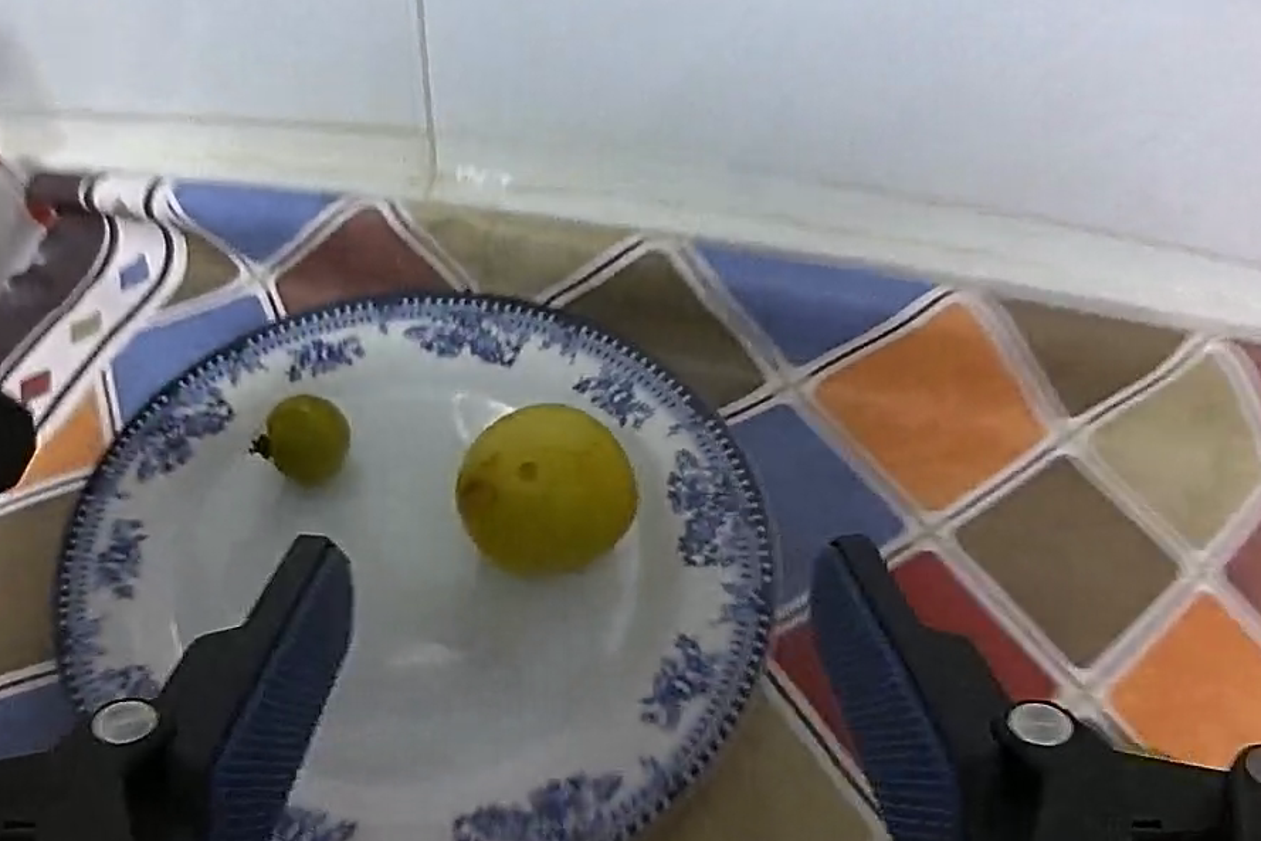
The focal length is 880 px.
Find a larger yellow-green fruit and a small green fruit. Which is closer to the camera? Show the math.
Larger yellow-green fruit: pixel (546, 487), depth ≈ 22.3 cm
Small green fruit: pixel (305, 437), depth ≈ 26.3 cm
Depths: 22.3 < 26.3
Closer to the camera: larger yellow-green fruit
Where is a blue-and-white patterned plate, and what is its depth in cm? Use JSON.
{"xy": [709, 614], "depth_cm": 23.0}
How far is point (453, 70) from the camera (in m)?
0.307
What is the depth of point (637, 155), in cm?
31.5
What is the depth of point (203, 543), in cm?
24.9
